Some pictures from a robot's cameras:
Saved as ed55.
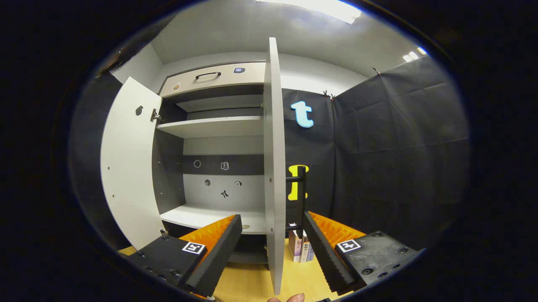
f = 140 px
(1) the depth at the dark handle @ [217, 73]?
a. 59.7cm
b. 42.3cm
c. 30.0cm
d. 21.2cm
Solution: b
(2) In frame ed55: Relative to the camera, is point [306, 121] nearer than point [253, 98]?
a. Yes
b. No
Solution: b
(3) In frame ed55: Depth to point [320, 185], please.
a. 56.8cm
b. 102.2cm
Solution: b
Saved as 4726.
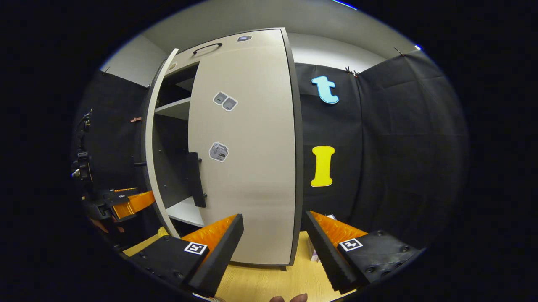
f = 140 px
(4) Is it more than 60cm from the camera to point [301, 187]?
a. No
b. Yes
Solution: a
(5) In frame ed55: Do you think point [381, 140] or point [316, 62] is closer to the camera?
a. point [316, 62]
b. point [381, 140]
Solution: b
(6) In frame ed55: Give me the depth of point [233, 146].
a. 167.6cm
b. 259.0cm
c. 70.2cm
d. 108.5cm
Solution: c
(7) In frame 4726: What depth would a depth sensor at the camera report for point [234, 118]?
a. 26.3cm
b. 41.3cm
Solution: a
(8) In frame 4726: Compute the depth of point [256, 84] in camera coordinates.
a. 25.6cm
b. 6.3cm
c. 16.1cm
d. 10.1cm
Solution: a
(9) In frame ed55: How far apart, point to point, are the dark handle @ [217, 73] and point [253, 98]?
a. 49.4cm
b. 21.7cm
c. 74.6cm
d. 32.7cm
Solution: b
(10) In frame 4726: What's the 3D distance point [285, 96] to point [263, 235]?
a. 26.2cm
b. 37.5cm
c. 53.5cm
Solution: b
